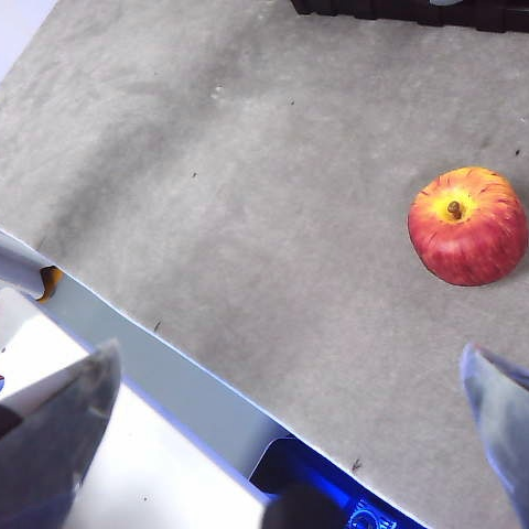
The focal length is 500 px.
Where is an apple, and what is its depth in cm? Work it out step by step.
Position in the image: (466, 220)
Endpoints: (442, 174), (494, 280)
Size in the image = √((494 − 442)² + (280 − 174)²) = 118 px
Physical size ≈ 7.4 cm
Depth = focal length × physical size ÷ size in the image = 500 × 7.4 ÷ 118 = 31.4 cm
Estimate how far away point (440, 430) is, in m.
0.318
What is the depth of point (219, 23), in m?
0.590
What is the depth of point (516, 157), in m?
0.365
